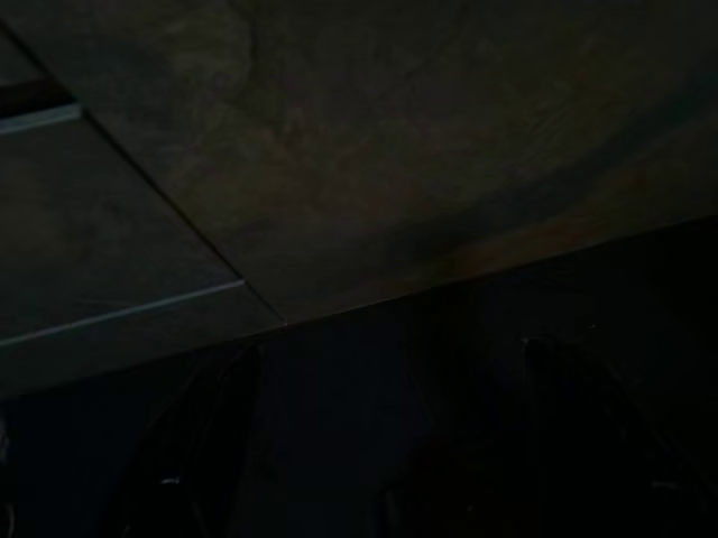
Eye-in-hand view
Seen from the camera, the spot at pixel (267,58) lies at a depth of 175 millimeters.
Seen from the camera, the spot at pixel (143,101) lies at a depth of 178 millimeters.
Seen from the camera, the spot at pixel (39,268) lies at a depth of 289 millimeters.
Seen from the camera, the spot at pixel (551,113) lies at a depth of 271 millimeters.
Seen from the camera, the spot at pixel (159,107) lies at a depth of 183 millimeters.
